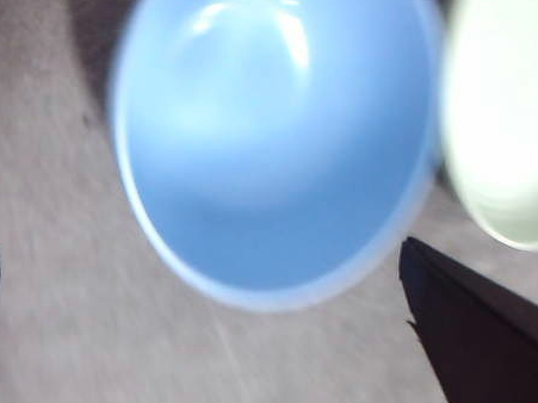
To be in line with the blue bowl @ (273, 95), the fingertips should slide 3 cm right.
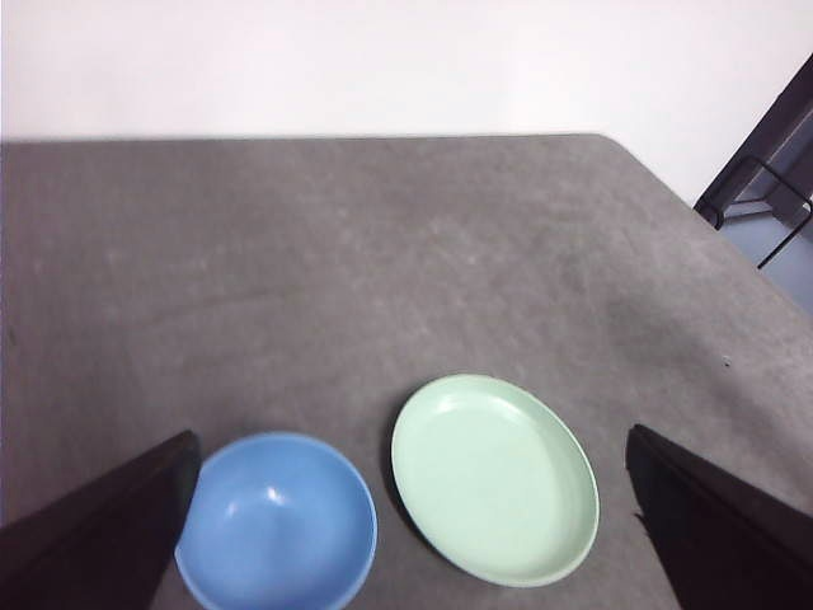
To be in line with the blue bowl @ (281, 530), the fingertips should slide 11 cm left.
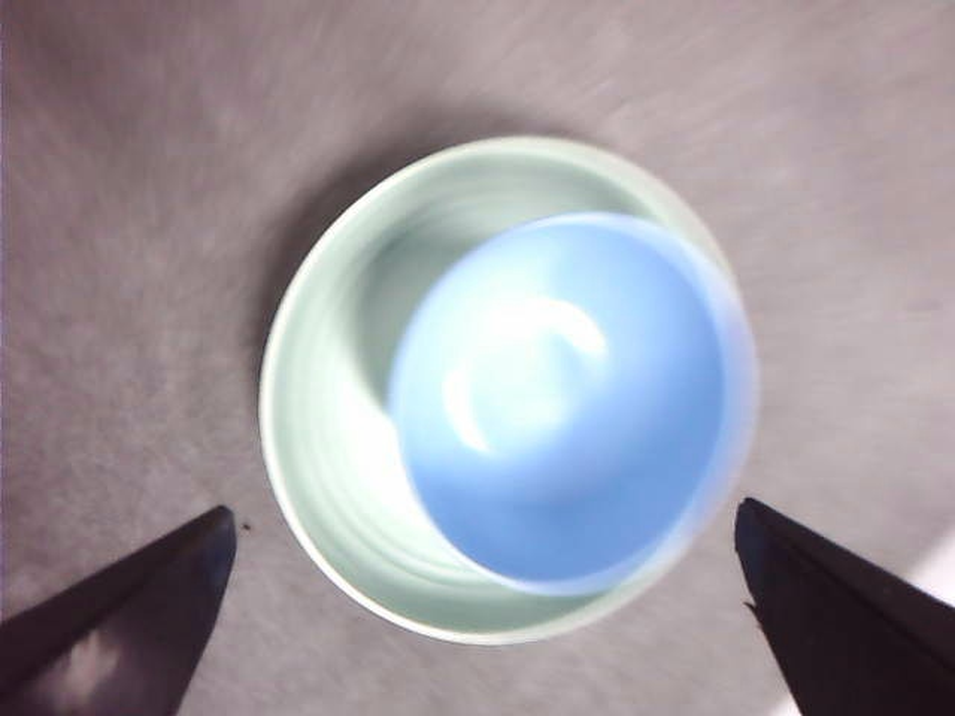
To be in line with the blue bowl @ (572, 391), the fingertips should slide 4 cm right.
